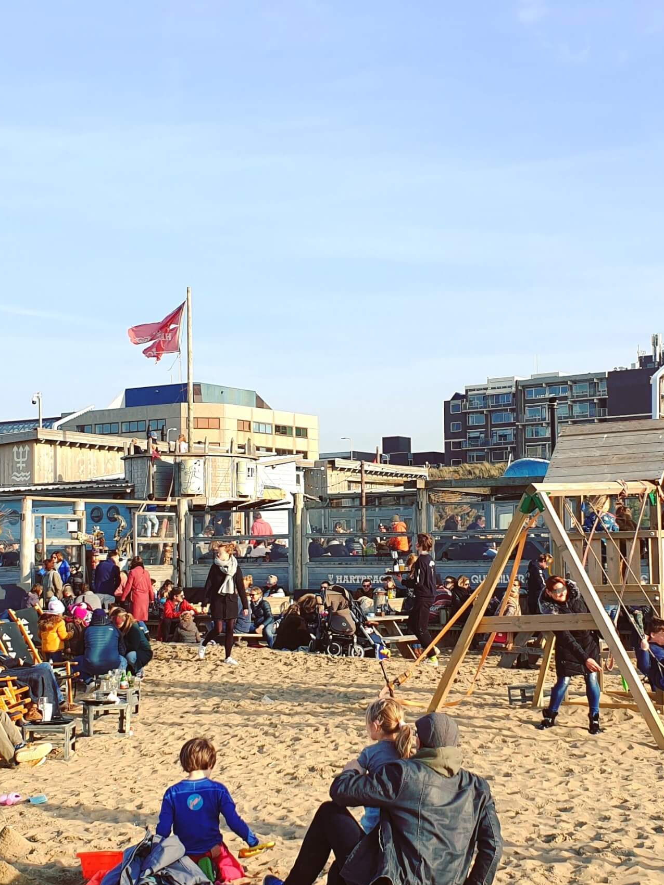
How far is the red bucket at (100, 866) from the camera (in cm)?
566.0
